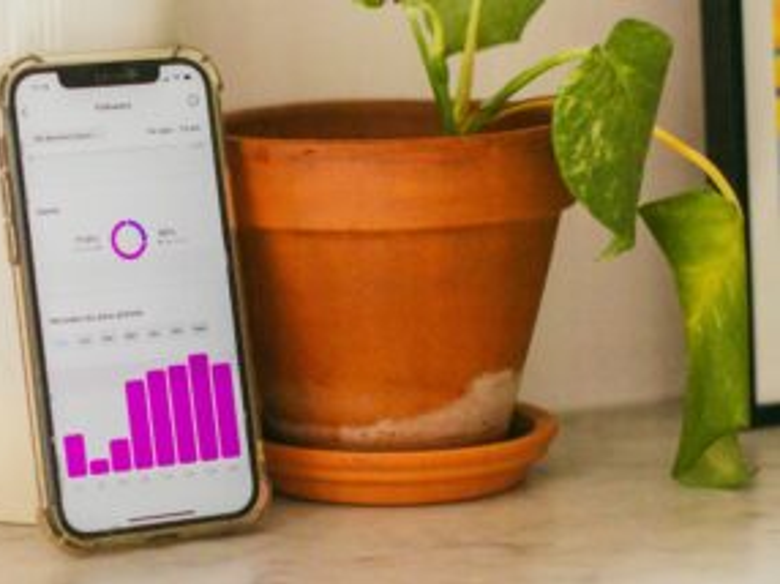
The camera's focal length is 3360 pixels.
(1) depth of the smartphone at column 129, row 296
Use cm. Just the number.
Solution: 106.6
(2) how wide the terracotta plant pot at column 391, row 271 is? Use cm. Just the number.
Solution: 11.2
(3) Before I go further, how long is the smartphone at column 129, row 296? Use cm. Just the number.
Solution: 15.3
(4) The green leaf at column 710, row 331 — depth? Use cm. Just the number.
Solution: 109.0
